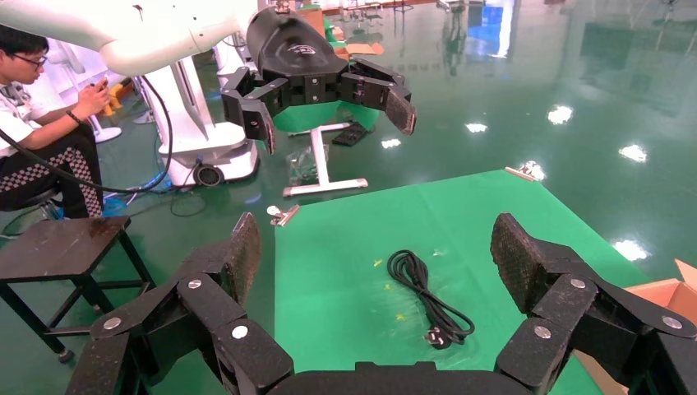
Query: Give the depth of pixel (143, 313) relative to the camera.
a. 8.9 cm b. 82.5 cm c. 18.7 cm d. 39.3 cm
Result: a.
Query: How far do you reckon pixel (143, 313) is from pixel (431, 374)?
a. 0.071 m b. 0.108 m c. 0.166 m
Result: a.
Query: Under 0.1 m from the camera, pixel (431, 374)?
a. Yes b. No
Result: a.
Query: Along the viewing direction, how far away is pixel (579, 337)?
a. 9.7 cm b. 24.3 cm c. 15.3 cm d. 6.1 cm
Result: a.
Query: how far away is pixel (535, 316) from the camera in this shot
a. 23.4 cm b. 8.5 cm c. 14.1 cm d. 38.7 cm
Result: b.
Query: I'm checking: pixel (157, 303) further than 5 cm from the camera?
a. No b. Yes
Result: b.
